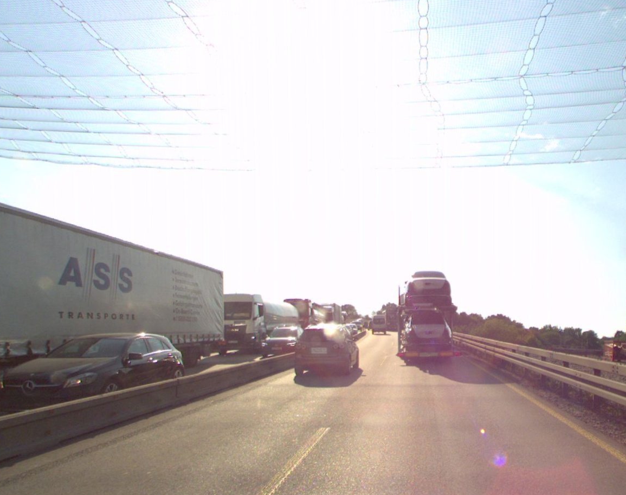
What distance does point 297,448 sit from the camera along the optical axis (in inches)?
257

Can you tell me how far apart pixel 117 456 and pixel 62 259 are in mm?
8159

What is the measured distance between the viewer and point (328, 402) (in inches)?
413

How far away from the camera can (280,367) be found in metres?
18.7

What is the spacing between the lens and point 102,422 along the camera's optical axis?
335 inches

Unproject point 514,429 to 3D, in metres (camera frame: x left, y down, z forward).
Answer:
(-2.86, 2.55, 6.92)

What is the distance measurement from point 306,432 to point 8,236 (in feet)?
26.7

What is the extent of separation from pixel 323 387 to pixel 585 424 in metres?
7.16

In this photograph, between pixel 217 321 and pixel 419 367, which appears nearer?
pixel 419 367

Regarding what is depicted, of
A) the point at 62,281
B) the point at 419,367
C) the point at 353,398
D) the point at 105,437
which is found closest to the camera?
the point at 105,437

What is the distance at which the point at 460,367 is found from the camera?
1818cm

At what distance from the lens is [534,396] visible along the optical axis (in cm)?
1025

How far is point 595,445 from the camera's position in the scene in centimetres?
574

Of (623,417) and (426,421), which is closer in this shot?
(623,417)

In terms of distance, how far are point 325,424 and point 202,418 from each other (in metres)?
2.41

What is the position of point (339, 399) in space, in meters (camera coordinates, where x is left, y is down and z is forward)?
(-0.56, 3.15, 10.96)

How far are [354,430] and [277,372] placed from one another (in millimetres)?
10917

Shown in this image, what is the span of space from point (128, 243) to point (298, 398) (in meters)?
8.21

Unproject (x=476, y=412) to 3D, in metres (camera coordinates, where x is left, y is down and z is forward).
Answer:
(-2.85, 2.83, 8.62)

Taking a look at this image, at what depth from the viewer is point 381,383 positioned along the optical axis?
13554 millimetres

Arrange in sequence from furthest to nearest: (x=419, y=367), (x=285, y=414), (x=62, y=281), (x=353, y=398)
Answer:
(x=419, y=367) > (x=62, y=281) > (x=353, y=398) > (x=285, y=414)

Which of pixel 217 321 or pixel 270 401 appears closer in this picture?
pixel 270 401

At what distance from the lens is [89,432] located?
26.7 feet
